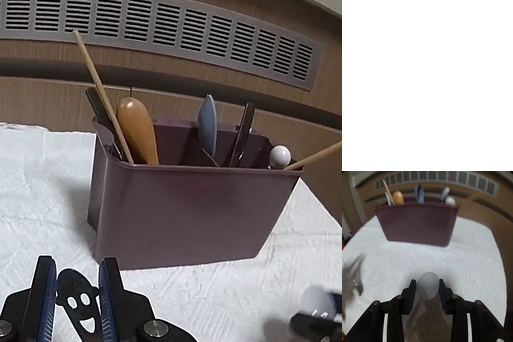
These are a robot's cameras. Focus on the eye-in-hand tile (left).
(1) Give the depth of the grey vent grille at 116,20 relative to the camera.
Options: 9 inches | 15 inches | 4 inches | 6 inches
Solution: 15 inches
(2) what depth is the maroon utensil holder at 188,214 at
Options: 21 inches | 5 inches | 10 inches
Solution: 10 inches
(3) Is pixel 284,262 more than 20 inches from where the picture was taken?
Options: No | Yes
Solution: No
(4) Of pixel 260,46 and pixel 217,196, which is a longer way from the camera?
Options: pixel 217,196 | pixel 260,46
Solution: pixel 260,46
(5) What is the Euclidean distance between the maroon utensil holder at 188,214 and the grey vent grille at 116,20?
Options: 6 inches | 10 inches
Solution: 10 inches
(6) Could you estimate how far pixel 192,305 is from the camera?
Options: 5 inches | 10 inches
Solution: 10 inches
